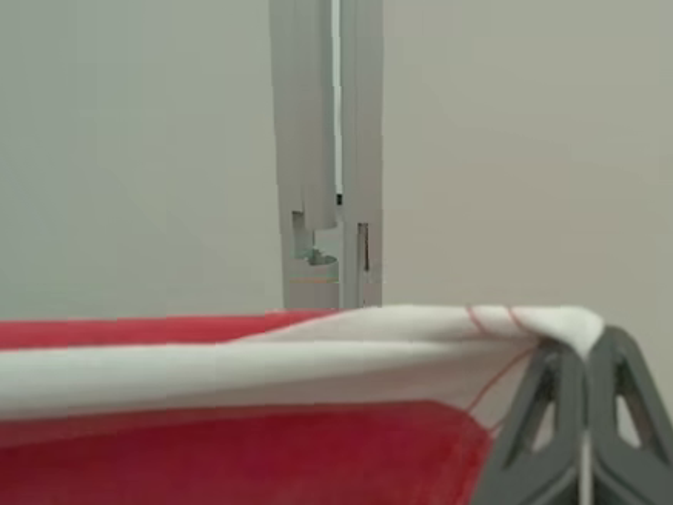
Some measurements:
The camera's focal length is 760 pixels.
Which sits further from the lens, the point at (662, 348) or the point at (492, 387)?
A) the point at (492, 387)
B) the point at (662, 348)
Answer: B) the point at (662, 348)
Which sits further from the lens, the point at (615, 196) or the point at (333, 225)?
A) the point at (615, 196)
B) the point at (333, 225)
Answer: B) the point at (333, 225)
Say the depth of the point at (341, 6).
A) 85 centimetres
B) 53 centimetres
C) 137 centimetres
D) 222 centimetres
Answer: B) 53 centimetres
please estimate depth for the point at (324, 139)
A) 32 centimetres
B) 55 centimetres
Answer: B) 55 centimetres
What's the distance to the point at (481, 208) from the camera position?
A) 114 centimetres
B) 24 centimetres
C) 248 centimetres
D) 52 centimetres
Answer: D) 52 centimetres
